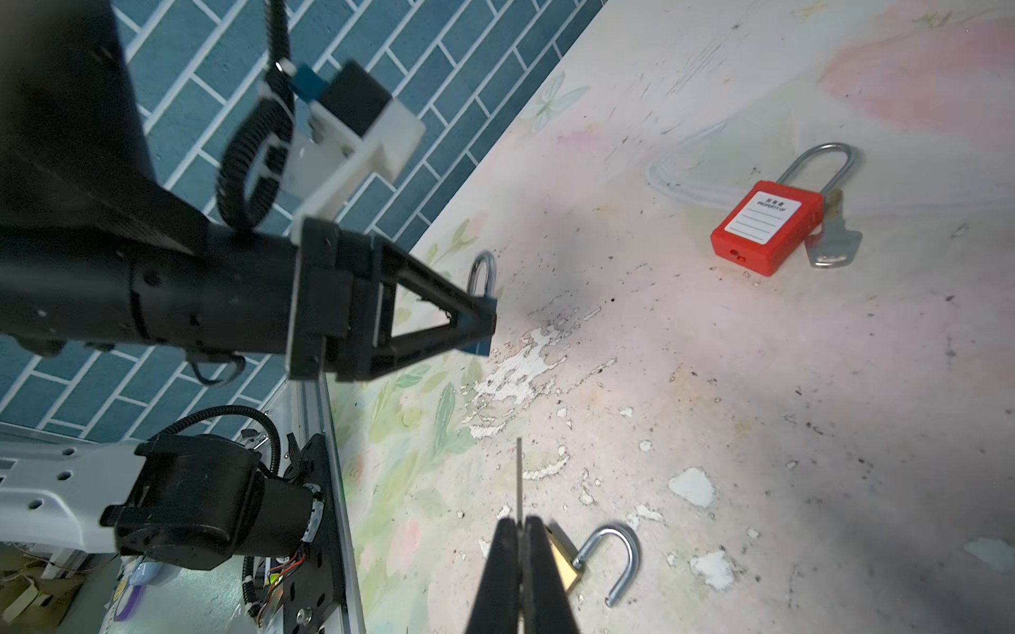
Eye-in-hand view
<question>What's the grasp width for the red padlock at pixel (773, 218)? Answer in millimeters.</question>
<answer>39</answer>
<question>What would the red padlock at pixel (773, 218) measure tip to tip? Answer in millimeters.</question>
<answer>100</answer>
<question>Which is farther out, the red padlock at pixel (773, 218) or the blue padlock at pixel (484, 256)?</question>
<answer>blue padlock</answer>
